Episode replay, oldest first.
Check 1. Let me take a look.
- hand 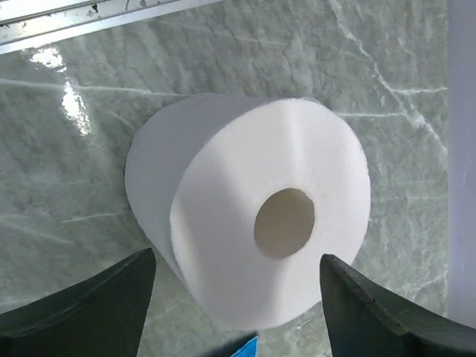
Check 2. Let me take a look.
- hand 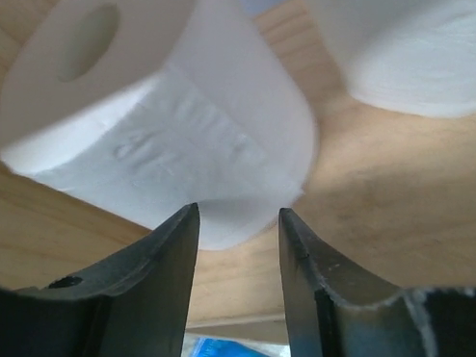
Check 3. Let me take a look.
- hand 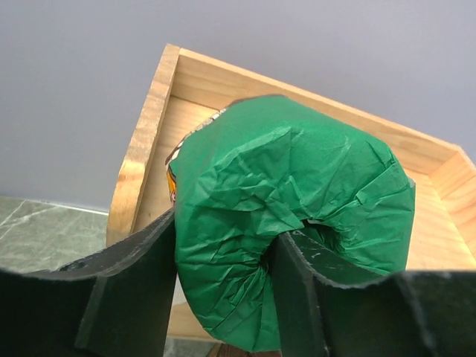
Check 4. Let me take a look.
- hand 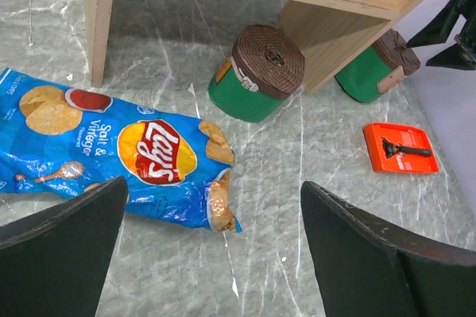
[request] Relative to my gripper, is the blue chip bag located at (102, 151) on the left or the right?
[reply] left
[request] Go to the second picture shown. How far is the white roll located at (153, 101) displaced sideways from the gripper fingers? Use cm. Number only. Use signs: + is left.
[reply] +2.4
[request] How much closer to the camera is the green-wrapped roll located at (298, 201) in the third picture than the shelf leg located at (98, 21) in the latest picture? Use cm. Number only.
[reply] 21.9
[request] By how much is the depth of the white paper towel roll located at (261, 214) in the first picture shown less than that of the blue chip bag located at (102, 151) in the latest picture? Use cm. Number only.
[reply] 17.8
